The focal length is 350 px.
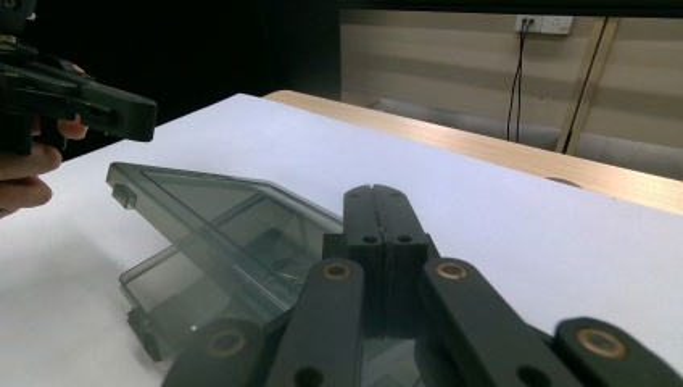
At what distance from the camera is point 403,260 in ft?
0.253

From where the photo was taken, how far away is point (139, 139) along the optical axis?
0.199m

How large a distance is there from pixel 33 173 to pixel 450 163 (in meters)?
0.371

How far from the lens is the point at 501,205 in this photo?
0.334 m

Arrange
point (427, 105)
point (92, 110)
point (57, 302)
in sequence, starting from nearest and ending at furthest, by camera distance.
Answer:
point (92, 110) → point (57, 302) → point (427, 105)

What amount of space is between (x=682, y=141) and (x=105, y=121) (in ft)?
5.335

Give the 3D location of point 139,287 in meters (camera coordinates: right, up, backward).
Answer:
(-0.143, -0.067, -0.247)

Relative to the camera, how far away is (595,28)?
1.147m

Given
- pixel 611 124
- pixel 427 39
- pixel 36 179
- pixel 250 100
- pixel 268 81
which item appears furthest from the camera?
pixel 427 39

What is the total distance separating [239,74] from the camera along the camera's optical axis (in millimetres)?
1087

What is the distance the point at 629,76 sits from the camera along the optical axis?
1168mm

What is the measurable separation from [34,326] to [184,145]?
0.948 feet

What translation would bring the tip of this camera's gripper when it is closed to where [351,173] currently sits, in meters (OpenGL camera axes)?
(0.004, 0.029, -0.288)

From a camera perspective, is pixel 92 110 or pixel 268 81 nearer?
pixel 92 110

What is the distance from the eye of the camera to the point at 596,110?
4.158ft

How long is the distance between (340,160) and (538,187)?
21.7 cm

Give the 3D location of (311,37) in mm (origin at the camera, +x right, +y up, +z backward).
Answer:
(-107, 563, -1271)

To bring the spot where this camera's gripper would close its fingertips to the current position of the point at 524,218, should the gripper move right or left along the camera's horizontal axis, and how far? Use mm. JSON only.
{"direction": "right", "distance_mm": 158}

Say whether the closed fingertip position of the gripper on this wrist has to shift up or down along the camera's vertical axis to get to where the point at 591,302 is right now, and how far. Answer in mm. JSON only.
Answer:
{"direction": "down", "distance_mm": 69}

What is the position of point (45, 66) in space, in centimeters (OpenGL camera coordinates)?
(-18.2, 7.8, -21.4)

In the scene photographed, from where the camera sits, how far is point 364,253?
0.078 m

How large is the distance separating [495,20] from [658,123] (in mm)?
658

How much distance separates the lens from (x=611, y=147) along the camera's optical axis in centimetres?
130.3

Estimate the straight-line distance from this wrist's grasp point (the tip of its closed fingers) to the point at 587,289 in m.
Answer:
0.226

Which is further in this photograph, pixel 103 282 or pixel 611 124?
pixel 611 124

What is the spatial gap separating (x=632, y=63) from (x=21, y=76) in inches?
60.08

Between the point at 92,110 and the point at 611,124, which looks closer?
the point at 92,110
